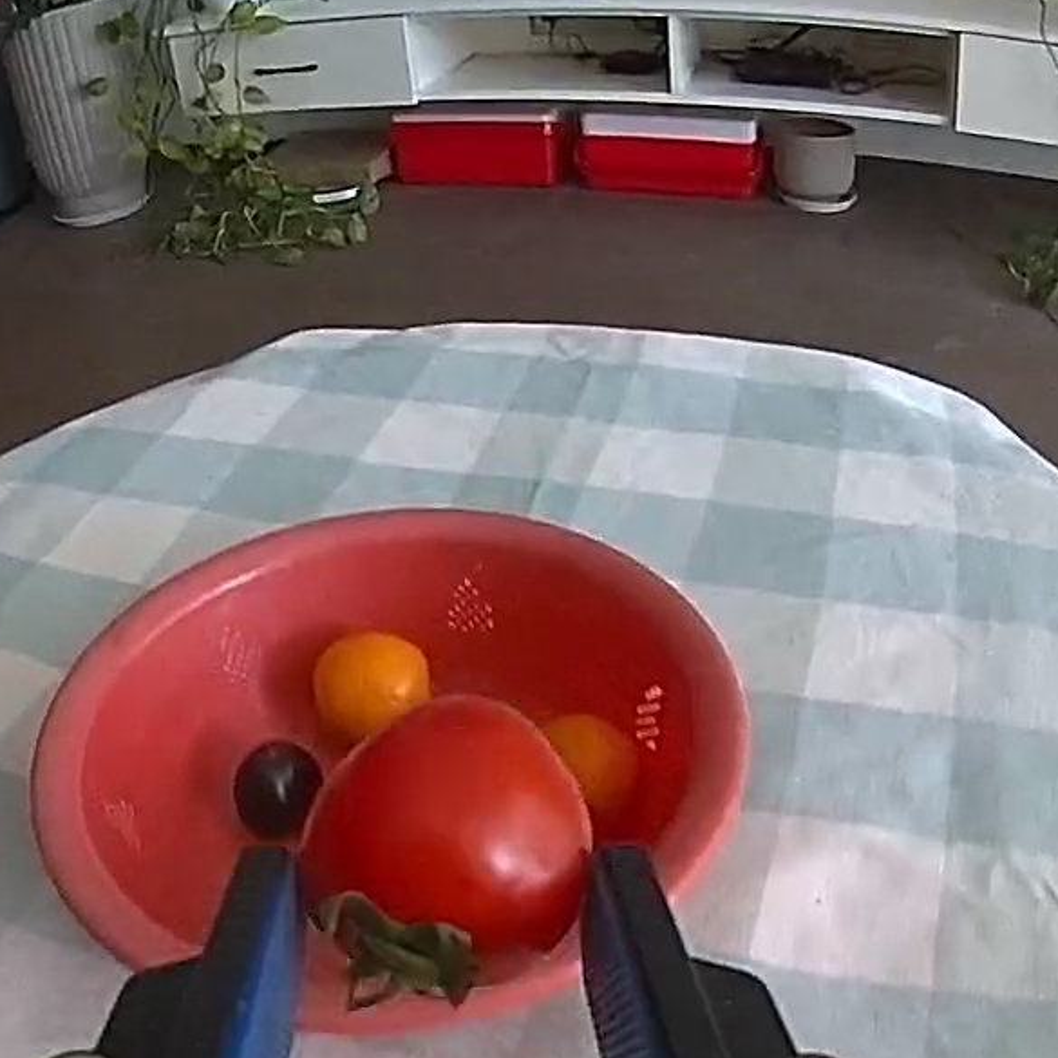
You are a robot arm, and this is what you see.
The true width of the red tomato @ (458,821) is 2.9 cm.
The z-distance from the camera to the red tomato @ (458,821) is 11.1 cm.
